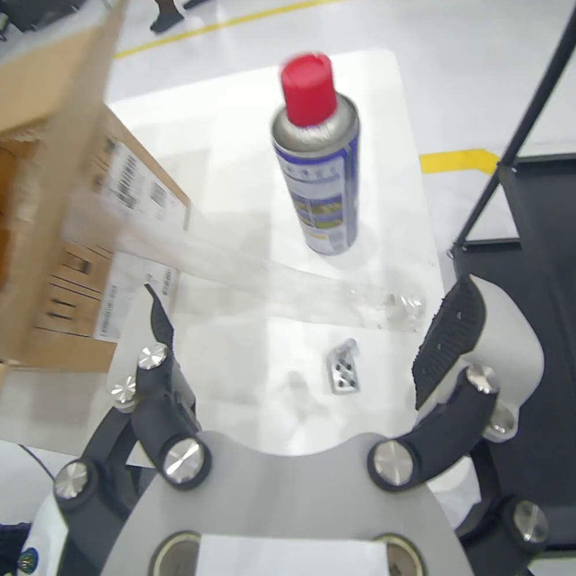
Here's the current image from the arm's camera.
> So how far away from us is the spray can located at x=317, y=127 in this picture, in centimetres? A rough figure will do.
17 centimetres
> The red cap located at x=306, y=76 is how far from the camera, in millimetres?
154 millimetres
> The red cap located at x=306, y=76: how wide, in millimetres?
29 millimetres
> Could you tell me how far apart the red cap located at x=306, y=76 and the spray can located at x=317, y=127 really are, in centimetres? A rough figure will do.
3 centimetres
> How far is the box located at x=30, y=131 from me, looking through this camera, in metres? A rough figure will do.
0.27 metres
